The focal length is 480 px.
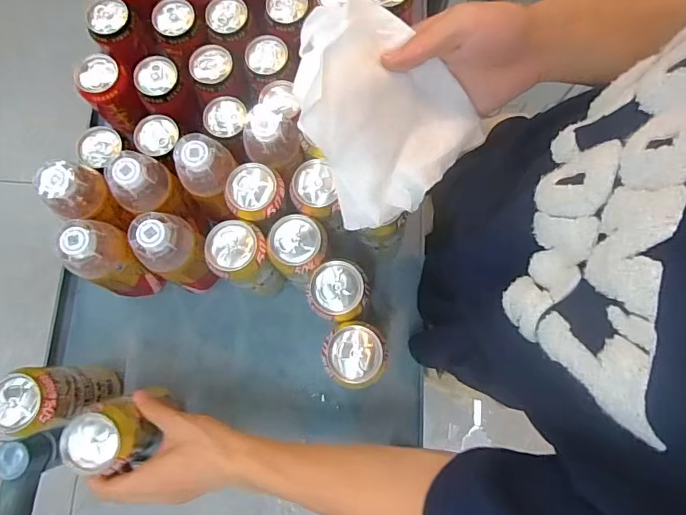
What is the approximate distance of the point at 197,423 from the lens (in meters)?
0.481

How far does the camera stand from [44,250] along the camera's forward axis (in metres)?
1.566

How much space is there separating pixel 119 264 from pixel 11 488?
0.266 metres

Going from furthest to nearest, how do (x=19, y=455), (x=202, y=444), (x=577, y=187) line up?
(x=19, y=455) → (x=202, y=444) → (x=577, y=187)

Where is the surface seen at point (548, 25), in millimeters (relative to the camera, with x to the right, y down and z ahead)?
(150, -169, 345)

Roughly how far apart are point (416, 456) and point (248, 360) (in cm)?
27.9

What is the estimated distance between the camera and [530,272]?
1.240 feet

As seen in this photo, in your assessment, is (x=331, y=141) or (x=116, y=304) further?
(x=116, y=304)

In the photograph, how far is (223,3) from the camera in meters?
0.603

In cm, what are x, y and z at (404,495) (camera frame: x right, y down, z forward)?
(5.1, 19.8, 40.7)

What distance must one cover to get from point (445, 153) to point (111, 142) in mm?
422

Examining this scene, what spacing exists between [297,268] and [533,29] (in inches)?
11.69

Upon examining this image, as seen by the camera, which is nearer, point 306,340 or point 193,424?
point 193,424

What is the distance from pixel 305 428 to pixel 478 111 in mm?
438

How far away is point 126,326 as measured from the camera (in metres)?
0.623

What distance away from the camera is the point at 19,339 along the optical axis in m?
1.513

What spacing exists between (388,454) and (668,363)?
0.917 ft

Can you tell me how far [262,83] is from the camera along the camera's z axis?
59.5 centimetres

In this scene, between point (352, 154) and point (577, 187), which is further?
point (352, 154)

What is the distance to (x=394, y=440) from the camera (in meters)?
0.614

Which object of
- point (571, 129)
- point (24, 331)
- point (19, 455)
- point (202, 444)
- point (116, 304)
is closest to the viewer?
point (571, 129)

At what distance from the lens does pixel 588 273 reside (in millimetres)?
288

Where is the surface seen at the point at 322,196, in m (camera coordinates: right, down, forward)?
(-0.022, -0.065, 0.502)
